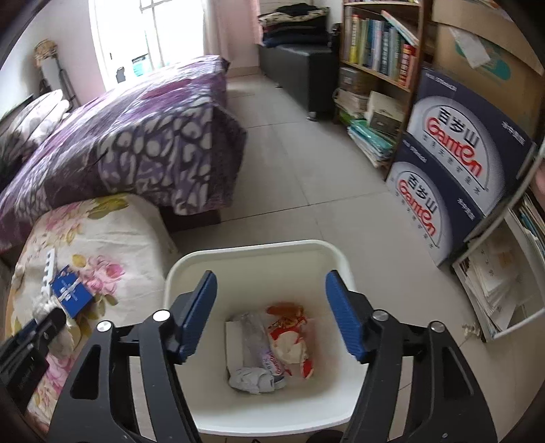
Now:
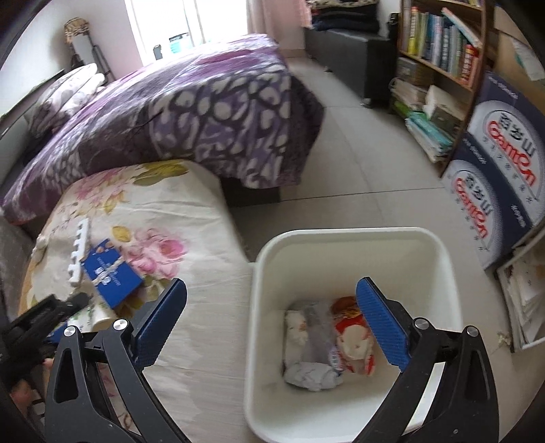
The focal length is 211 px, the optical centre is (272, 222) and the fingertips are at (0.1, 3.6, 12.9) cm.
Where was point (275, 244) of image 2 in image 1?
[181, 264]
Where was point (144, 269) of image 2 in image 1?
[95, 288]
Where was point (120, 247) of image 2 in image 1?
[78, 271]
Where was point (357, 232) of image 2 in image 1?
[260, 248]
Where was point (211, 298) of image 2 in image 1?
[138, 307]
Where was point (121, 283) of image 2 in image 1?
[78, 299]
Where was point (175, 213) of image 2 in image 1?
[117, 241]
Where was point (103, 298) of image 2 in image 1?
[66, 311]
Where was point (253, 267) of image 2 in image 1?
[165, 283]
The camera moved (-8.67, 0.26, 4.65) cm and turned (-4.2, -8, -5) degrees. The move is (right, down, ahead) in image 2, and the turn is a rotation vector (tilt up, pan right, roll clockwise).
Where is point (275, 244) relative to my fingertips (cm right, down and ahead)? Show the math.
Same point in image 1: (181, 264)
Lens distortion: too large to triangulate
Depth by eye: about 21.6 cm
Right of the camera = (x - centre x) * depth / focal length = (275 - 272) * 21.6 / 211 = 0.3 cm
Down from the camera = (y - centre y) * depth / focal length = (244 - 222) * 21.6 / 211 = 2.3 cm
From the fingertips = (right, down, depth) - fingertips = (0.3, 2.3, 21.6) - (0.1, 3.6, 12.9) = (0.2, -1.3, 8.7) cm
Would the fingertips close on that exact spot? no
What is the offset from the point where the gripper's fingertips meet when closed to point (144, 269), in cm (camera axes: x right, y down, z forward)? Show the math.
Same point in image 1: (95, 288)
Lens distortion: too large to triangulate
Depth by eye: about 21.5 cm
Right of the camera: about -15.4 cm
Down from the camera: about 5.6 cm
From the fingertips = (right, down, depth) - fingertips = (-15.4, 5.6, 21.5) - (0.1, 3.6, 12.9) = (-15.5, 2.0, 8.6) cm
Would the fingertips close on that exact spot? no
